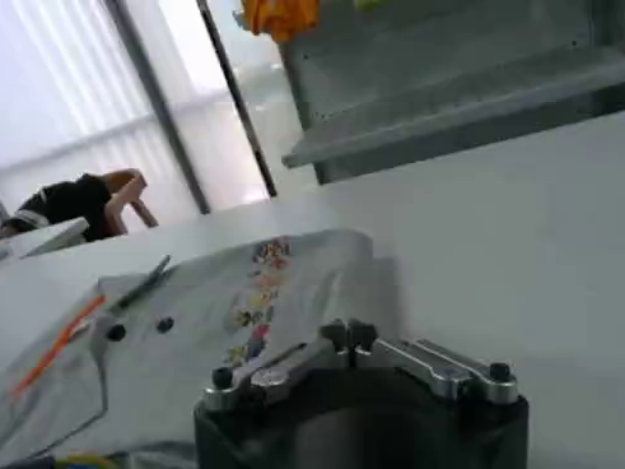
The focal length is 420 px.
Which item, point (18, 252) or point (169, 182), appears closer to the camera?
point (18, 252)

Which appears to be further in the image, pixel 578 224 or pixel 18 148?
pixel 18 148

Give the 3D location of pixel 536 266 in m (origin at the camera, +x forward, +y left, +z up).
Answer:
(0.277, -0.153, -0.022)

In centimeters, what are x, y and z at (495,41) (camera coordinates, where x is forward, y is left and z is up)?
(125.4, -55.8, 58.6)

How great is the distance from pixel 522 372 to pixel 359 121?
1.121 metres

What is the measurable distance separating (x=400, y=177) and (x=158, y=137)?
5.540ft

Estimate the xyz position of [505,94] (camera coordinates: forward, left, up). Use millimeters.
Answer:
(990, -466, 335)

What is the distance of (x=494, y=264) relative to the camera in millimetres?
297

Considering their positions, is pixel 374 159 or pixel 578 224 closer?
pixel 578 224

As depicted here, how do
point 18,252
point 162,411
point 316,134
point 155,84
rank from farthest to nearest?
point 155,84 → point 316,134 → point 18,252 → point 162,411

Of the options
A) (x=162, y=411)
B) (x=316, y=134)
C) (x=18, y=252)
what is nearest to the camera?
(x=162, y=411)

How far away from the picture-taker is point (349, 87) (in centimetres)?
141.6

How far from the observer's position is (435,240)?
1.170ft

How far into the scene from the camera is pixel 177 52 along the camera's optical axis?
176.6 centimetres

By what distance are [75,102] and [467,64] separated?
1.712 metres

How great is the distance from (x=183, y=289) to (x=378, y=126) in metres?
0.851

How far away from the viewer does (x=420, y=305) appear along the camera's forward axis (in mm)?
285

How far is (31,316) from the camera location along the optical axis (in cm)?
51.3

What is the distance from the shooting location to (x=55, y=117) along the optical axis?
80.78 inches

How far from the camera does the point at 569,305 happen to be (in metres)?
0.235

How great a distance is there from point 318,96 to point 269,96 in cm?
35.2

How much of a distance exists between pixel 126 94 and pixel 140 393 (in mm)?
1905

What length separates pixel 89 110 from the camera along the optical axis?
78.44 inches
